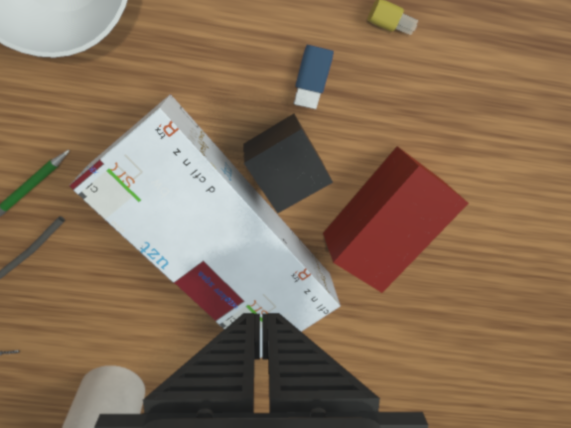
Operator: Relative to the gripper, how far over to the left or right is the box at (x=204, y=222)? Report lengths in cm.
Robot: left: 4.6
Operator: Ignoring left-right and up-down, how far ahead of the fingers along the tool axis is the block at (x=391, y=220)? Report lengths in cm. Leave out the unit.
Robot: 17.1
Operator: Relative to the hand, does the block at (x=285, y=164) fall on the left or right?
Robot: right
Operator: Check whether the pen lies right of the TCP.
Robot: nope
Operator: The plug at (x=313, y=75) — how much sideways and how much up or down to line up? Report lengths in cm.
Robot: right: 4.3 and up: 8.7
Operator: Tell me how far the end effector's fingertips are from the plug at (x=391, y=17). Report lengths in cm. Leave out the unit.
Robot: 25.9
